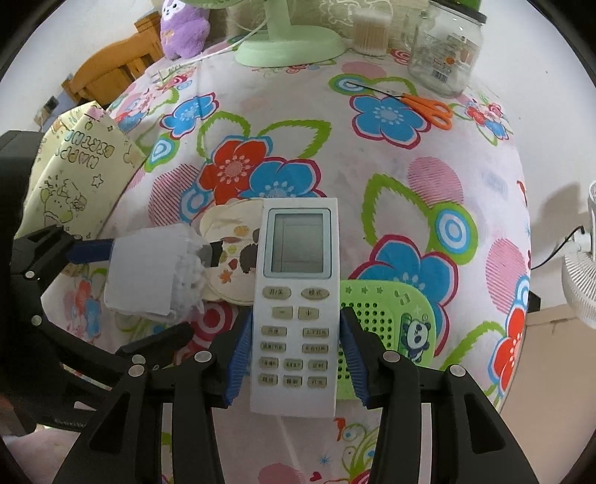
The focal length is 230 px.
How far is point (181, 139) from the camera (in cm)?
19.7
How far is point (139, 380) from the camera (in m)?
0.055
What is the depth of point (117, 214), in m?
0.179
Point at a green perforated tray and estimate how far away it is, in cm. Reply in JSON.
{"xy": [383, 320], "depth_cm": 12.5}
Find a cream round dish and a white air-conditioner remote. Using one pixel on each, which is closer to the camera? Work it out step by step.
Cream round dish: pixel (227, 257), depth ≈ 14.3 cm
White air-conditioner remote: pixel (296, 297), depth ≈ 11.2 cm
Compare the depths: 11.2 < 14.3
Closer to the camera: white air-conditioner remote
